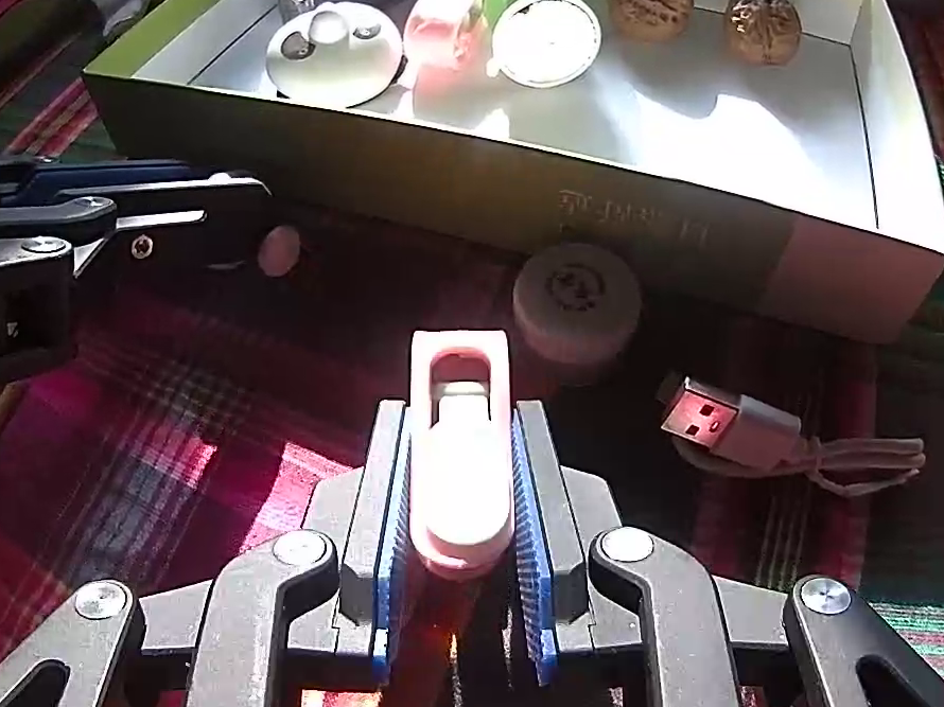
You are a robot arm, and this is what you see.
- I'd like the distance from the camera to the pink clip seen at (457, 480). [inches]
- 4.1 inches
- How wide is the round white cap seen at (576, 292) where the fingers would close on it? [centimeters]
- 2.8 centimeters
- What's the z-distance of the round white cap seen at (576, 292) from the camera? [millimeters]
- 133 millimeters
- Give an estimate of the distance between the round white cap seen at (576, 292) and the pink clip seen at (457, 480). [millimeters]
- 49 millimeters
